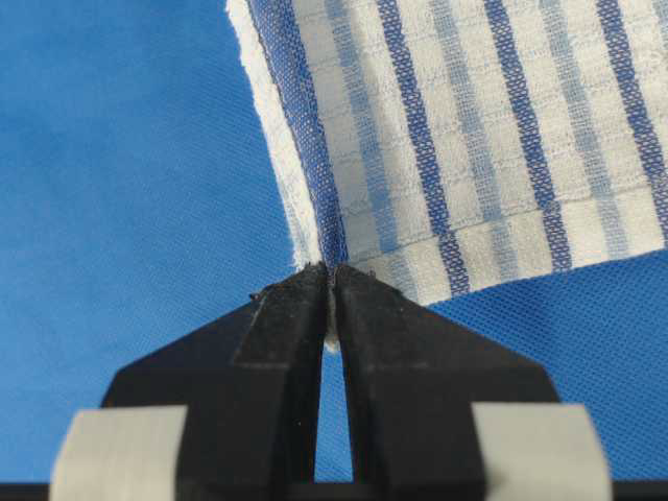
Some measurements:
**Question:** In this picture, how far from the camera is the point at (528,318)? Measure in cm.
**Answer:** about 19.0 centimeters

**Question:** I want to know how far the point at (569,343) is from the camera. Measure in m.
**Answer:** about 0.184 meters

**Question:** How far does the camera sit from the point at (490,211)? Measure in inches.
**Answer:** about 7.5 inches

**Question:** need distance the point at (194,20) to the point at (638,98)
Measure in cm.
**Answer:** about 13.1 centimeters

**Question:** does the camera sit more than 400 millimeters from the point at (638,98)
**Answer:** no

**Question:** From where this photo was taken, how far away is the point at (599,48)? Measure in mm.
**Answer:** about 186 millimeters

